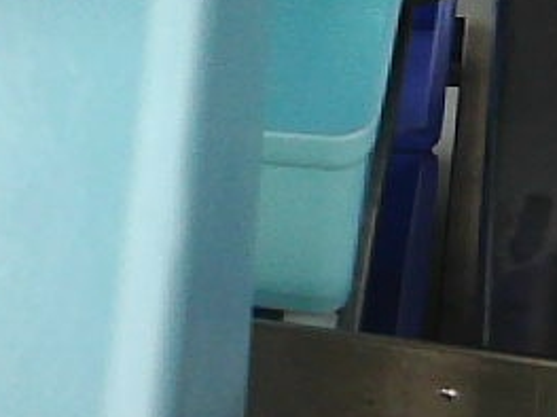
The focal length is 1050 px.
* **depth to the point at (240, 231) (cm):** 13.1
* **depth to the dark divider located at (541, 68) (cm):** 51.3
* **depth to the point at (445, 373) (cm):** 39.3
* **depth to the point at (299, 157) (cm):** 37.6
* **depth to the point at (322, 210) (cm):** 39.9
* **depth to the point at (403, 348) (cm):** 39.3
